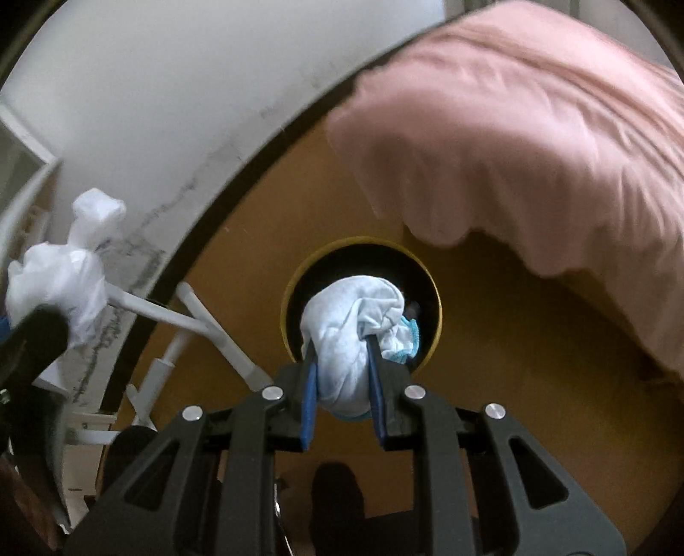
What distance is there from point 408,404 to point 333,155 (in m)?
0.991

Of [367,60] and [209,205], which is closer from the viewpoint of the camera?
[209,205]

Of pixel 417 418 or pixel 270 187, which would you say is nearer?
pixel 417 418

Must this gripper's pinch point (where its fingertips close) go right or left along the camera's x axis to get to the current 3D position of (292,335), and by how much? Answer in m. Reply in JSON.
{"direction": "left", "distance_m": 0.087}

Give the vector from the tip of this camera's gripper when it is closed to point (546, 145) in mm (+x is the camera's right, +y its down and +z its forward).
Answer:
(218, -183, 60)

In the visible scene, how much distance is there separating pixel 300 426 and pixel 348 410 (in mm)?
37

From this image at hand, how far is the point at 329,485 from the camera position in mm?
481

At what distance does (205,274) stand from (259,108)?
2.149ft

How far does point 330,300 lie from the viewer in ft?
0.401

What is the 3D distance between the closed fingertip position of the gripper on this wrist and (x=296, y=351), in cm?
30.7

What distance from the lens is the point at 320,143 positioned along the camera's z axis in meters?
0.969

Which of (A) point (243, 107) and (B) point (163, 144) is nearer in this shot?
(B) point (163, 144)

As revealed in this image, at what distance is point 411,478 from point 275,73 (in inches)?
53.55

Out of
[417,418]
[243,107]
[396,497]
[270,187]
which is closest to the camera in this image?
[417,418]

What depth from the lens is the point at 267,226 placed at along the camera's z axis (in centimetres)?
86.8

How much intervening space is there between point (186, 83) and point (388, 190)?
729 mm

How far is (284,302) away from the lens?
1.436 feet

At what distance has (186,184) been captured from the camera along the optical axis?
0.735 metres

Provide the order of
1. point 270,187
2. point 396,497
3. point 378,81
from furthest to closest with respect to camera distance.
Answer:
point 270,187
point 396,497
point 378,81

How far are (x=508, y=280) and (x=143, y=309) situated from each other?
0.920m

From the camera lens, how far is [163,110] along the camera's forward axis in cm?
51.9

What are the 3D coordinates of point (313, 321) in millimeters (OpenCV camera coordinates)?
(-14, 19, 118)

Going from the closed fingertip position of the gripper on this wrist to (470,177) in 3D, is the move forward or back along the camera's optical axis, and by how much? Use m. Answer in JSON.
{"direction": "forward", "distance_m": 0.139}

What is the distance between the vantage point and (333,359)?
101mm

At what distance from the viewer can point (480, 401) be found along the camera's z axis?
52.3 centimetres

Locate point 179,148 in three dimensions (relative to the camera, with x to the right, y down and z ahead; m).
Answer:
(-0.529, -0.427, 0.645)

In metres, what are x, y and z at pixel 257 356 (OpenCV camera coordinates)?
(-0.248, 0.220, 0.705)
